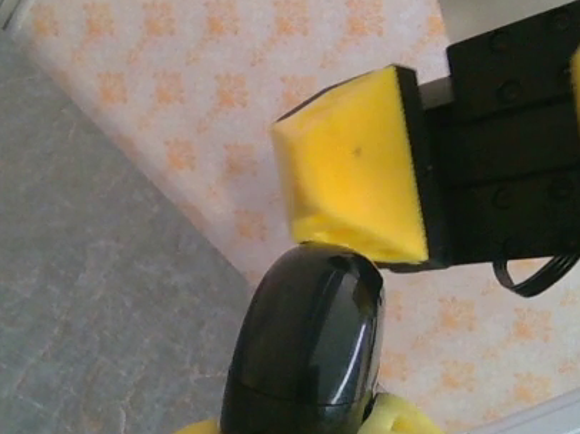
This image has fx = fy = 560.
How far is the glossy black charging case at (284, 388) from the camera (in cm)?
7.8
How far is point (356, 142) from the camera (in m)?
0.140
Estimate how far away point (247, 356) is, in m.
0.077
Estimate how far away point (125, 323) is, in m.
0.566
